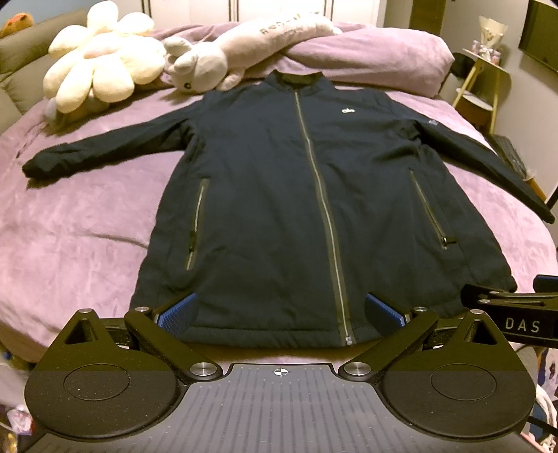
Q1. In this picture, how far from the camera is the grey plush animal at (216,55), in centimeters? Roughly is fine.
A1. 64 centimeters.

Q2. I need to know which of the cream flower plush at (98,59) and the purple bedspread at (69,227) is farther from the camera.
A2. The cream flower plush.

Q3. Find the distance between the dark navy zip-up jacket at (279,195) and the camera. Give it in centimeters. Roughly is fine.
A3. 38 centimeters.

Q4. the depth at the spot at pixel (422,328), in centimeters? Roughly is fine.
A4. 8 centimeters.

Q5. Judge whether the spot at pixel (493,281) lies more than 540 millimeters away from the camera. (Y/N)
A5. N.

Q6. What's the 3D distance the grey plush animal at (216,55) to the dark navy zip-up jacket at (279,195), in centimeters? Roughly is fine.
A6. 57 centimeters.

